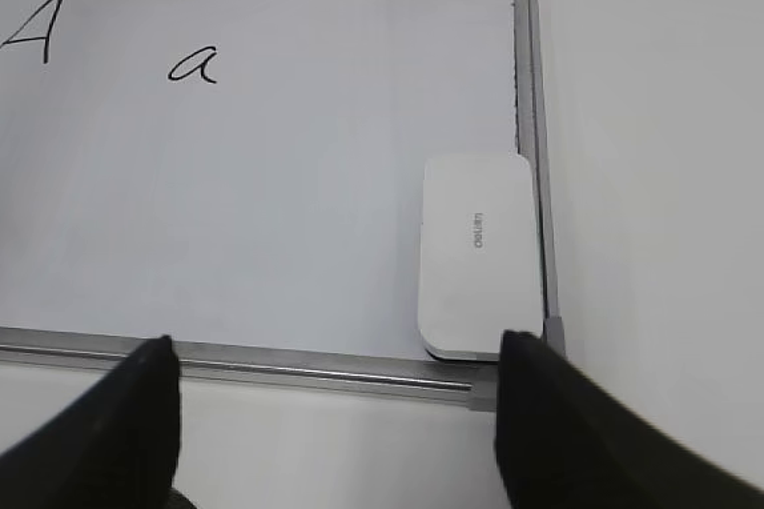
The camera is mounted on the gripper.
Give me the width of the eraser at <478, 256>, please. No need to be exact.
About 0.06 m.
